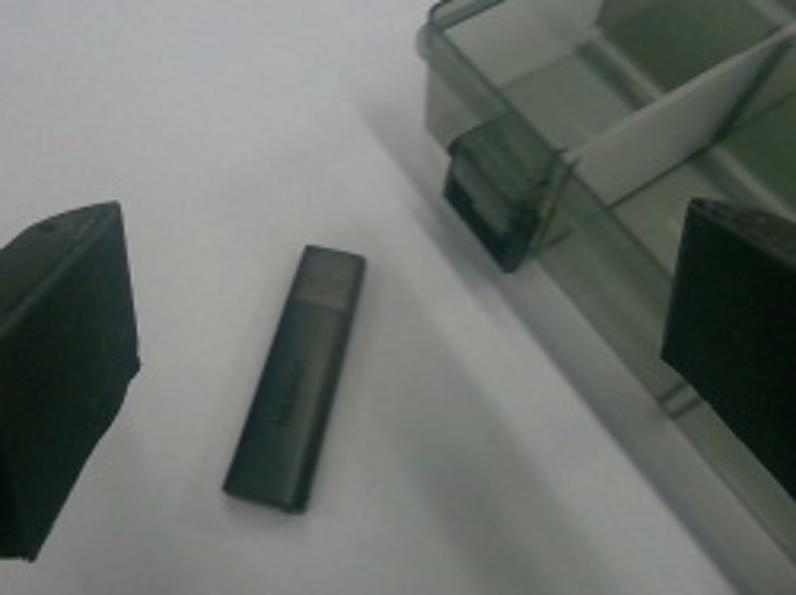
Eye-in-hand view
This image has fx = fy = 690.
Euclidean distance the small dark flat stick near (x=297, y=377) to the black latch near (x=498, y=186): 61 millimetres.
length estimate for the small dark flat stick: 61 millimetres.
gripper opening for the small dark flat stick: 16 millimetres.
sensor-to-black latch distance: 151 millimetres.
